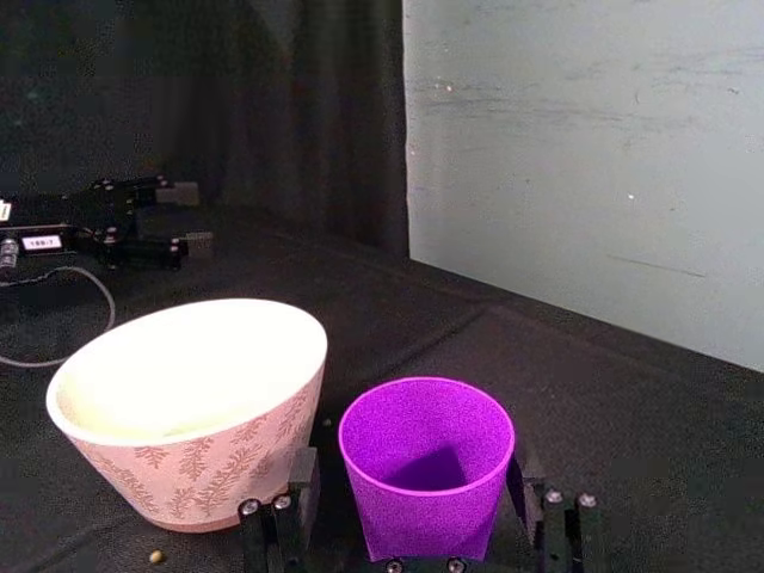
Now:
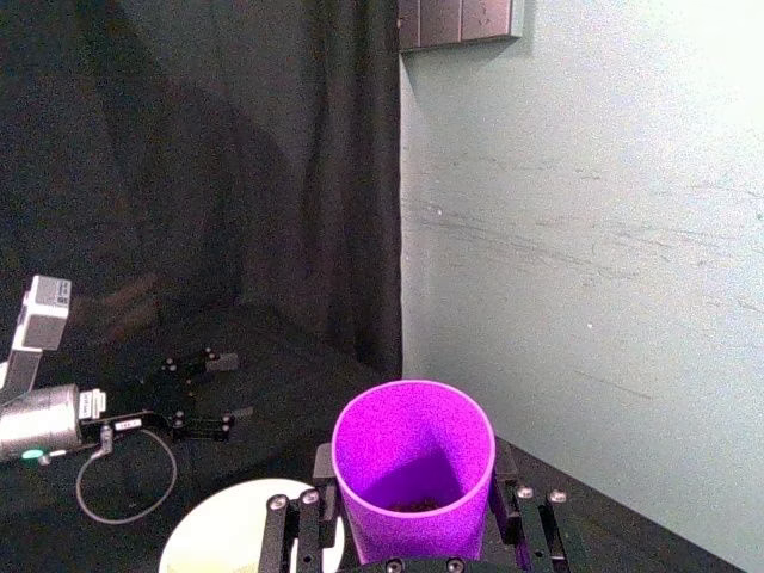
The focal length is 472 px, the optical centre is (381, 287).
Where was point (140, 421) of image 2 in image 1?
[59, 241]
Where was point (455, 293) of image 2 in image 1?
[468, 184]
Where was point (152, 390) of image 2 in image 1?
[76, 206]
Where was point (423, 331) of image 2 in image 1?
[432, 237]
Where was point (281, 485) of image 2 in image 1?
[239, 307]
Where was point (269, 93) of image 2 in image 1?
out of view
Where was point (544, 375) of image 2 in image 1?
[574, 267]
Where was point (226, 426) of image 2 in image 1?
[174, 247]
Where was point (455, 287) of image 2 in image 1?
[468, 177]
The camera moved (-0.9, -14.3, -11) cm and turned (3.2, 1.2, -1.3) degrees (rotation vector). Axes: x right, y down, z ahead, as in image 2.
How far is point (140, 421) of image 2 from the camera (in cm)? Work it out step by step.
Same point in image 1: (59, 241)
Lens distortion: small
With the camera's turn undone = (59, 241) rotated by (-3.2, -1.2, 1.3) degrees = (47, 260)
Disparity in y = 260 − 421 = -161 px
Pixels from centre = 260 − 287 = -27 px
Depth = (focal length × move down − pixels from centre × move ahead) ÷ disparity = (472 × (-14.3) − (-27) × (-11)) ÷ (-161) = (-6749.6 − 297) ÷ (-161) = -7046.6 ÷ (-161) = 43.8 cm
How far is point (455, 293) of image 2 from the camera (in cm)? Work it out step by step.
Same point in image 1: (468, 184)
Lens distortion: small
With the camera's turn undone = (468, 184) rotated by (-3.2, -1.2, 1.3) degrees = (459, 213)
Disparity in y = 213 − 293 = -80 px
Pixels from centre = 213 − 287 = -74 px
Depth = (focal length × move down − pixels from centre × move ahead) ÷ disparity = (472 × (-14.3) − (-74) × (-11)) ÷ (-80) = (-6749.6 − 814) ÷ (-80) = -7563.6 ÷ (-80) = 94.5 cm
